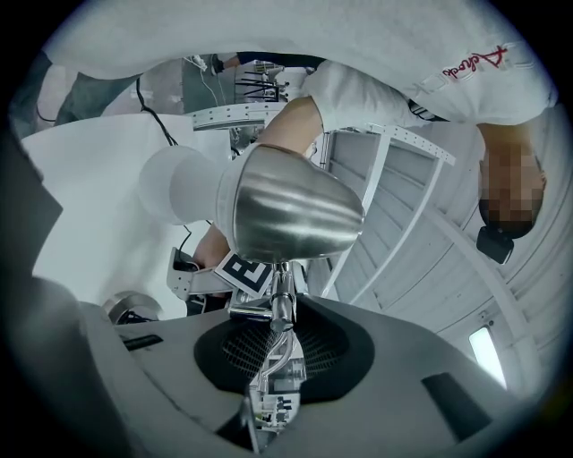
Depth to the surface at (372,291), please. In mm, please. 2286
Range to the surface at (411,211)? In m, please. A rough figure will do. 0.66
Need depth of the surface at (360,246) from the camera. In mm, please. 1247
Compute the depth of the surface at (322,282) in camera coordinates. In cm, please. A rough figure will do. 113
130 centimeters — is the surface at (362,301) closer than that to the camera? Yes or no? no
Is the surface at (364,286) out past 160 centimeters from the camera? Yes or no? no
